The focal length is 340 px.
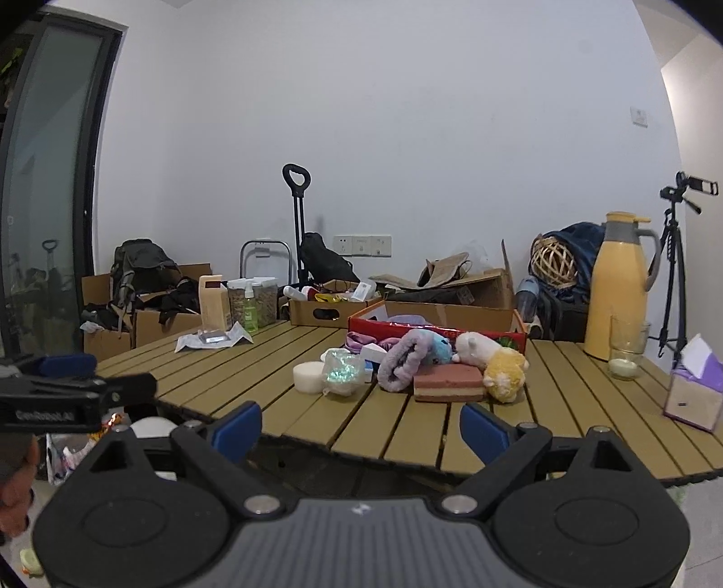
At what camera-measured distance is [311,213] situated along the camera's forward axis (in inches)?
56.37

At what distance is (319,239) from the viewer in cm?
125.2

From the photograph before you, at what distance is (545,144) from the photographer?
1062 mm

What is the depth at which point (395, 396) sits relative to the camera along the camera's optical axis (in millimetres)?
467

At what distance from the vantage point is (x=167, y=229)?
1687 mm

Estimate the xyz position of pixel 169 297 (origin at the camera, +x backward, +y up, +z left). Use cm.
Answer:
(-110.6, 11.4, 71.9)

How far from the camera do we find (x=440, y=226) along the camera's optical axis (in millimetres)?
1281

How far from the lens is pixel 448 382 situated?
44.0 cm

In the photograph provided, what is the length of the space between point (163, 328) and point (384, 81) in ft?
4.402

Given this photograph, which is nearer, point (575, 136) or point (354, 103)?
point (575, 136)

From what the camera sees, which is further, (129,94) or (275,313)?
(129,94)

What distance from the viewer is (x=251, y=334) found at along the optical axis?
0.797m

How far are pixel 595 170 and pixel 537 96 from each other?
390 mm

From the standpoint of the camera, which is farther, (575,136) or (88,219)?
(88,219)

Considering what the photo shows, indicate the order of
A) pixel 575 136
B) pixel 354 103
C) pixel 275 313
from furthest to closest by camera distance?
pixel 354 103
pixel 575 136
pixel 275 313

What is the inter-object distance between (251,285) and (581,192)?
126.2 cm

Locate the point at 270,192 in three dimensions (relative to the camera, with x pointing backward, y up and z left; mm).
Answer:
(-1461, 642, 434)

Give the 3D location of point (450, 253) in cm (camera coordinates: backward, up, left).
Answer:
(-129.4, 29.7, -34.9)

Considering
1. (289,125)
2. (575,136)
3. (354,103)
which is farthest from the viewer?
(289,125)

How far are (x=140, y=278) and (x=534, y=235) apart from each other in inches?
71.81

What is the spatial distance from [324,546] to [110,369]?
0.703m

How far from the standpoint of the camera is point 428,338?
462 mm

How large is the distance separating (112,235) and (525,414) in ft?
6.947
